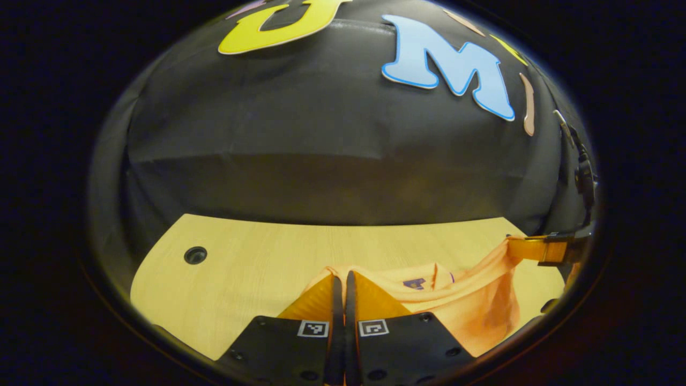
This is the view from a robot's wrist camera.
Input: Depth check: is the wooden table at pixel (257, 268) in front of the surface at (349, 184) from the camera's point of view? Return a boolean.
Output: True
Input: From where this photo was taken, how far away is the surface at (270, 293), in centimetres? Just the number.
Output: 21
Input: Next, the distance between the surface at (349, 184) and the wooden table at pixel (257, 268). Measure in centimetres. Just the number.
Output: 25
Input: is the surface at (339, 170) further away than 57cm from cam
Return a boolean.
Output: False
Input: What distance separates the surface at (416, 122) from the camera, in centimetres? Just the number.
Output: 29
